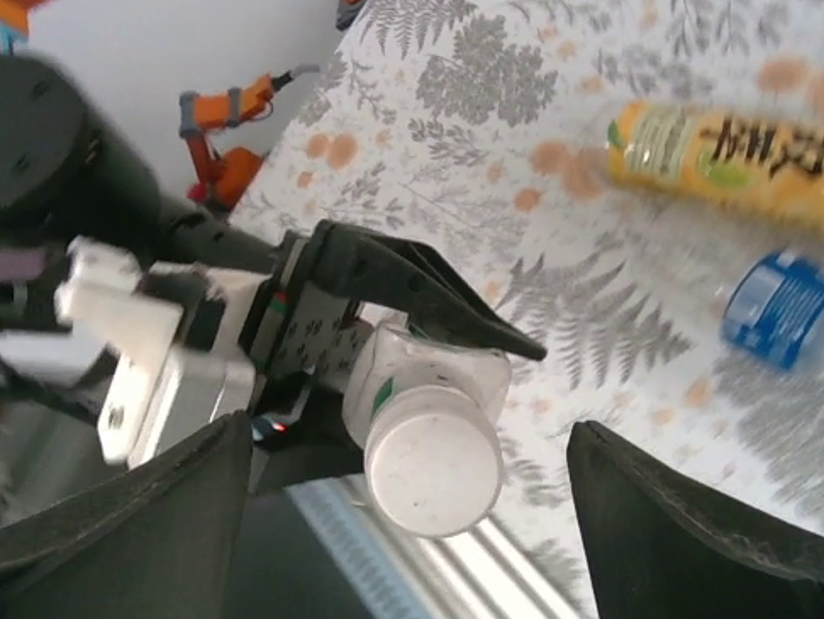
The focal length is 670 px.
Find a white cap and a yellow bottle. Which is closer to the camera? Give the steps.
White cap: at (434, 465), depth ≈ 18.7 cm
Yellow bottle: at (804, 173), depth ≈ 38.0 cm
Comparison: 18.7 < 38.0
Closer to the camera: white cap
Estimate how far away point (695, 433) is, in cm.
44.0
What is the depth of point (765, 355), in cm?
38.4
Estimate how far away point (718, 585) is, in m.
0.07
